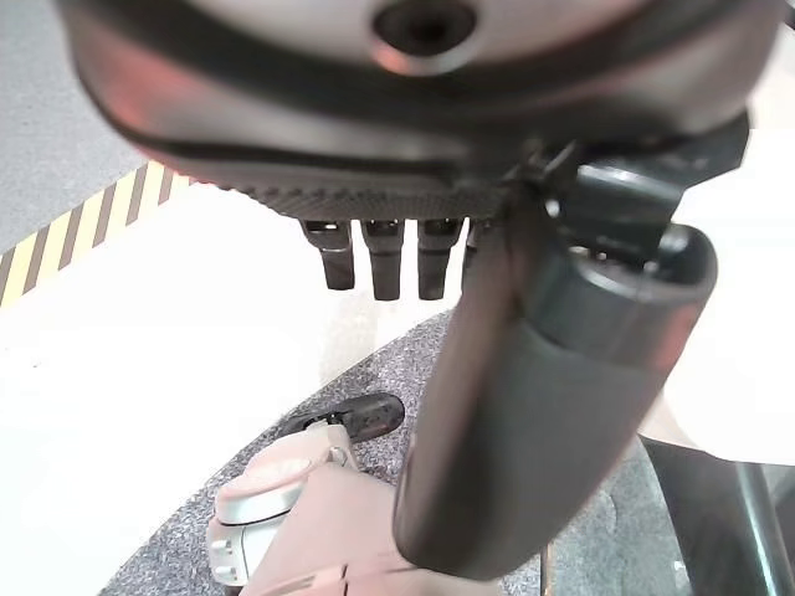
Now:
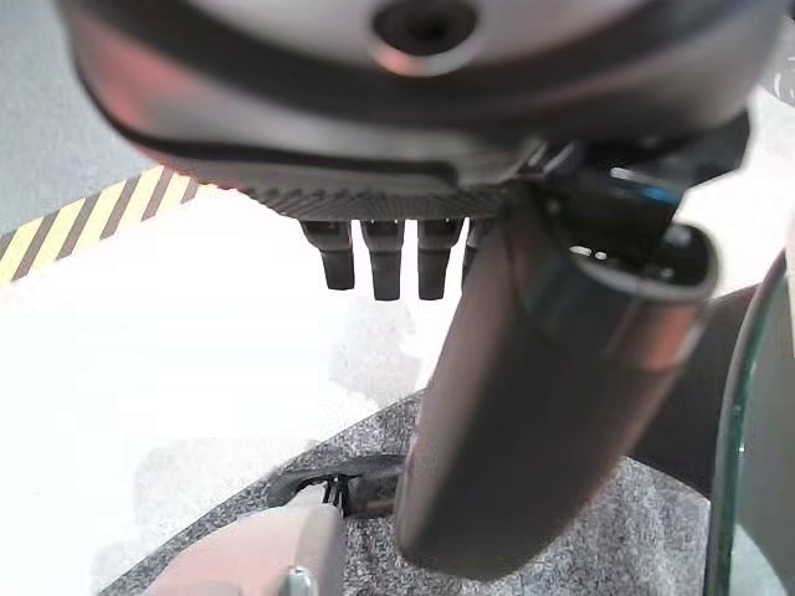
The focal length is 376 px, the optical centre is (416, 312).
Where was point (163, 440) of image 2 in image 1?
[184, 405]
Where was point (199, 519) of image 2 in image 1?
[226, 460]
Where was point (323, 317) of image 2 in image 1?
[300, 289]
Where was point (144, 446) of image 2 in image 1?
[170, 411]
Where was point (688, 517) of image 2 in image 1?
hidden
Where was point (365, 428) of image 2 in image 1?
[348, 375]
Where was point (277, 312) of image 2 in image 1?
[260, 289]
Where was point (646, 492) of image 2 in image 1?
hidden
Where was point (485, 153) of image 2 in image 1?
on the gripper
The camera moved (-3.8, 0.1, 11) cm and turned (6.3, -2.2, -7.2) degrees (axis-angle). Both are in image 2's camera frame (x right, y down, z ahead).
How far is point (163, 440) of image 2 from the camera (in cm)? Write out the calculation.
In image 1: (184, 405)
Lens distortion: small
Without the rotation = (184, 405) rotated by (-6.3, 2.2, 7.2) degrees = (185, 418)
Parallax in x = 185 − 163 = 22 px
Pixels from centre = 185 − 416 = -231 px
Depth = (focal length × move right − pixels from centre × move ahead) ÷ parallax = (376 × (-3.8) − (-231) × 11) ÷ 22 = (-1428.8 − (-2541)) ÷ 22 = 1112.2 ÷ 22 = 50.6 cm
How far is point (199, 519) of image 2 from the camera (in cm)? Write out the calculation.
In image 1: (226, 460)
Lens distortion: small
Without the rotation = (226, 460) rotated by (-6.3, 2.2, 7.2) degrees = (215, 481)
Parallax in y = 481 − 519 = -38 px
Pixels from centre = 481 − 312 = 169 px
Depth = (focal length × move down − pixels from centre × move ahead) ÷ parallax = (376 × 0.1 − 169 × 11) ÷ (-38) = (37.6 − 1859) ÷ (-38) = -1821.4 ÷ (-38) = 47.9 cm
